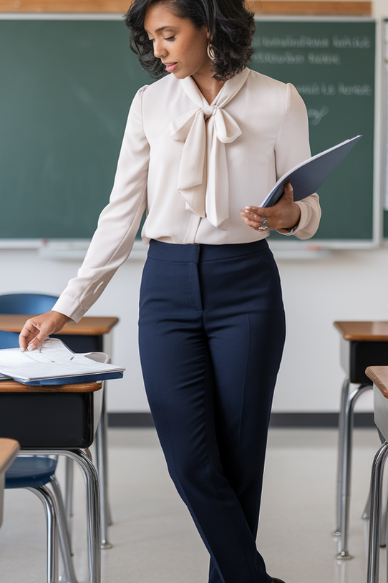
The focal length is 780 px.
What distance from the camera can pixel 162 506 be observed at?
3.19 meters

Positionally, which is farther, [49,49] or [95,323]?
[49,49]

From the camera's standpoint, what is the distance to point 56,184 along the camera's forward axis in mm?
4325

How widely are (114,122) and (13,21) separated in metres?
0.77

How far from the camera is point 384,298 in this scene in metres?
4.45

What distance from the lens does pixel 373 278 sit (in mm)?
4436

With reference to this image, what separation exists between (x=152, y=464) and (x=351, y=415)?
1.36 meters

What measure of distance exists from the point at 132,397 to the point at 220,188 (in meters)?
2.86

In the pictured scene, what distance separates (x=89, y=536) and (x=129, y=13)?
1.25m

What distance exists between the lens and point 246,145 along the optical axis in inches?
69.6

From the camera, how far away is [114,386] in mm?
4404

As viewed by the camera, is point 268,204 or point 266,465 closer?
point 268,204

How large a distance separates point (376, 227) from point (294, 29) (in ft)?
3.86

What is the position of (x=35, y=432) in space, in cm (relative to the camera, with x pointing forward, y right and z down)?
(176, -36, 32)

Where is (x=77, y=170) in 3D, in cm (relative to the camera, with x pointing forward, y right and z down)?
(433, -65, -68)

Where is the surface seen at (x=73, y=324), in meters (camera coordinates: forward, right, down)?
(2.92, -0.46, 0.13)

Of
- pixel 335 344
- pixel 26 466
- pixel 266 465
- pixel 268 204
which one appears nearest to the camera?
pixel 268 204

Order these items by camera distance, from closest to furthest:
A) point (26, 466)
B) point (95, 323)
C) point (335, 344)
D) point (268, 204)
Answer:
1. point (268, 204)
2. point (26, 466)
3. point (95, 323)
4. point (335, 344)

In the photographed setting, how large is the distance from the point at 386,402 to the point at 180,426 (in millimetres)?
480

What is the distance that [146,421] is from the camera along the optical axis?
4.47 metres

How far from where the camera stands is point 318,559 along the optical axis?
2.64 m

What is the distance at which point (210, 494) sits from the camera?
1.74 metres

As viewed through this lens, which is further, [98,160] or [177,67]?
[98,160]
